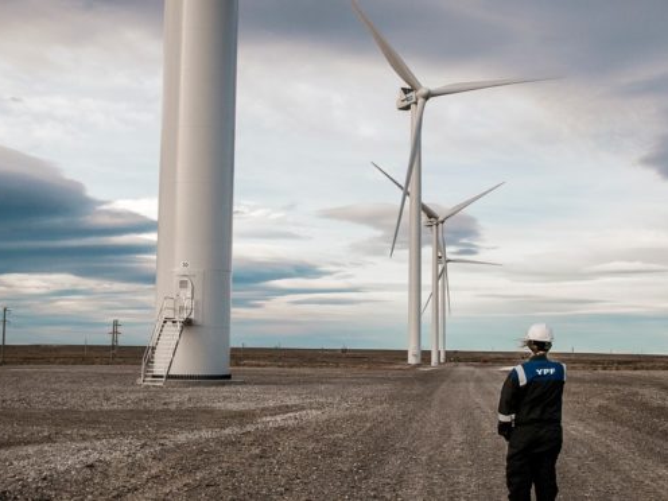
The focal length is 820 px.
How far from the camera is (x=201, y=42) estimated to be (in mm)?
43504

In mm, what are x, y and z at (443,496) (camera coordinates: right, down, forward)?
(1687, 3777, 12576)

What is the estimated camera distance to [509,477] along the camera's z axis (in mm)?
9155

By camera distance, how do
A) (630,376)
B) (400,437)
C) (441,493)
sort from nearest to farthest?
(441,493) → (400,437) → (630,376)

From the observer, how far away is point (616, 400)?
3658cm

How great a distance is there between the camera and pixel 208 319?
4252 cm

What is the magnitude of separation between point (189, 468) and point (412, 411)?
568 inches

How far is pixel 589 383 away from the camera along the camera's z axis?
54.5 m

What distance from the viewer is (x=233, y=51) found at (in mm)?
44564

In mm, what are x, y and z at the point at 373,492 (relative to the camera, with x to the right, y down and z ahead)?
(633, 3847, 13044)

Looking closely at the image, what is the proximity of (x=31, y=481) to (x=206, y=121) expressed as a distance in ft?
102

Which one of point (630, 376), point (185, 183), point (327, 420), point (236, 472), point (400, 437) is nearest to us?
point (236, 472)

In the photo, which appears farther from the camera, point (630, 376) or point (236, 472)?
point (630, 376)

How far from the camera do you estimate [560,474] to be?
14.9 meters

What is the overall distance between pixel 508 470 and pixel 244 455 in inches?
358

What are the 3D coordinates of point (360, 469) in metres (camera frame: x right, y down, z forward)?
(0.50, 4.12, 15.45)

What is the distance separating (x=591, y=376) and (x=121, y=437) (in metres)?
54.9

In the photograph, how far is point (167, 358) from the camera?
42474 millimetres

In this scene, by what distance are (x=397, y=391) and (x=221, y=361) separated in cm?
957

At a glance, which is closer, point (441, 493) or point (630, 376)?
point (441, 493)

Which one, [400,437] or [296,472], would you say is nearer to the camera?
[296,472]

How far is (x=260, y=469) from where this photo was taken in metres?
15.5

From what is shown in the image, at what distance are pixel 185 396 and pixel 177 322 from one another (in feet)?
25.3
